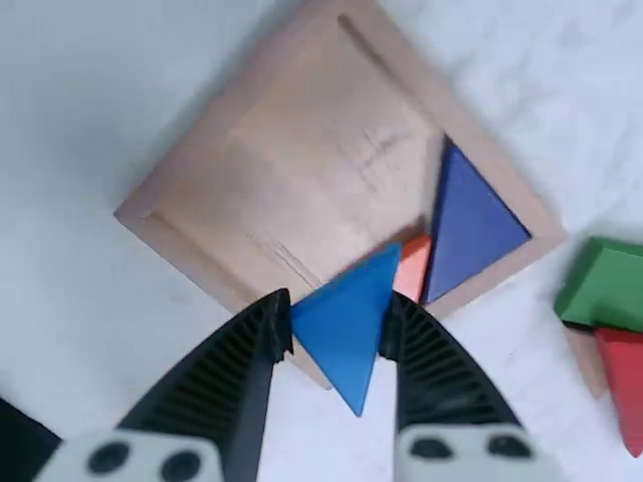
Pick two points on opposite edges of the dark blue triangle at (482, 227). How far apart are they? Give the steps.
Actual size: about 3.5 cm
Edges: (432, 221), (530, 234)
Apparent size = sqrt((530 - 432)^2 + (234 - 221)^2) = 99 px
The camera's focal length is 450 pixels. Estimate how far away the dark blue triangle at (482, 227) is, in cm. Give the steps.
Depth = focal length * actual size / apparent size = 450 * 3.5 / 99 = 15.9 cm
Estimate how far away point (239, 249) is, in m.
0.181
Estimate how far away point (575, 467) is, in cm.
23.6
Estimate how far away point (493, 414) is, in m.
0.085
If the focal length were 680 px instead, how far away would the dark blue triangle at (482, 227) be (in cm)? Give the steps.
Depth = focal length * actual size / apparent size = 680 * 3.5 / 99 = 24.0 cm
